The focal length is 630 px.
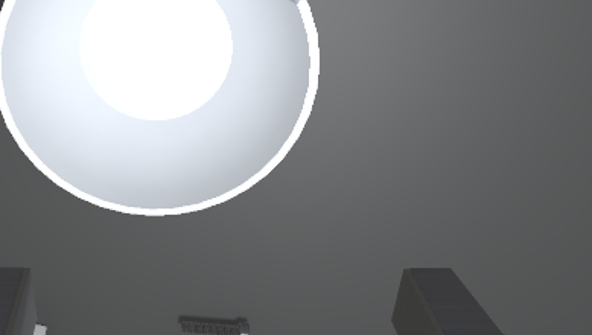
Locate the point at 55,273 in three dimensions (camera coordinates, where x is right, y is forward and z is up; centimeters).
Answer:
(-11.4, 28.3, -5.1)

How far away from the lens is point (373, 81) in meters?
0.264

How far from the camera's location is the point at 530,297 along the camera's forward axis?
341 millimetres

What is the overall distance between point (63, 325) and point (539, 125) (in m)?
0.235

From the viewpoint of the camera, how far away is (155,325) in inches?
12.20

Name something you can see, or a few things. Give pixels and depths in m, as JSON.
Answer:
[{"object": "bowl", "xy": [155, 61], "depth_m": 0.237}, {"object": "bolt", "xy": [218, 329], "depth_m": 0.310}]

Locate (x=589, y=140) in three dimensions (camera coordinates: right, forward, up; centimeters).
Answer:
(11.9, 29.8, 1.1)

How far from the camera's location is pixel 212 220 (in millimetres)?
283

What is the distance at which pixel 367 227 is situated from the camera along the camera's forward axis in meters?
0.301

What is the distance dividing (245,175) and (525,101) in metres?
0.121

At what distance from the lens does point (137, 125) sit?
24.7 cm

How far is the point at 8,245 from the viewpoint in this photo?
0.886 ft

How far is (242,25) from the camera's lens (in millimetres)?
233
